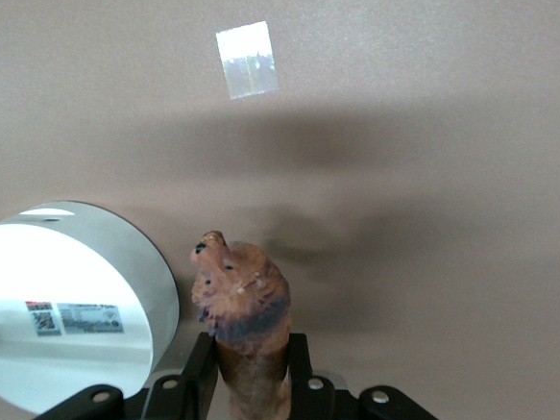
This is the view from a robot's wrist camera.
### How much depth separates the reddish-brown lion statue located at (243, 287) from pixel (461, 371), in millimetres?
71 mm

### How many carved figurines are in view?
There is one carved figurine.

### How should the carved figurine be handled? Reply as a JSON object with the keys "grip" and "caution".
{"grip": "hold it gently but firmly around the smoother lower part", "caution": "avoid squeezing or knocking the carved top, where small details could chip"}

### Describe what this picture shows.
A black gripper holds a reddish-brown carved animal figurine with dark markings above a plain beige-grey surface, with a white rounded object bearing a label at the left and a small shiny patch near the top.

